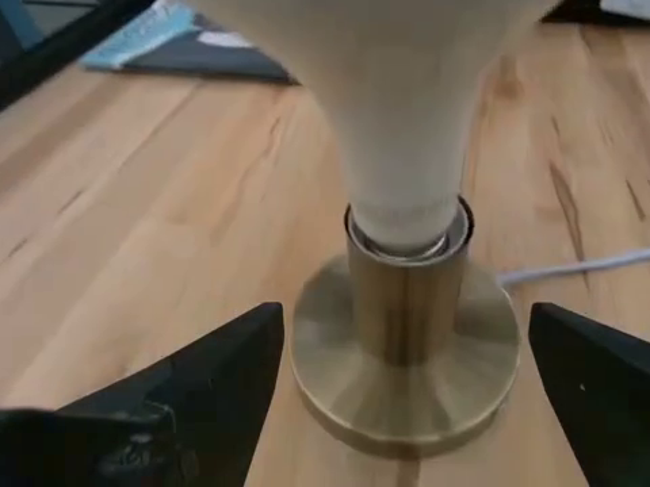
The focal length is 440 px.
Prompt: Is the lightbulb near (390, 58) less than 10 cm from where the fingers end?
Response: yes

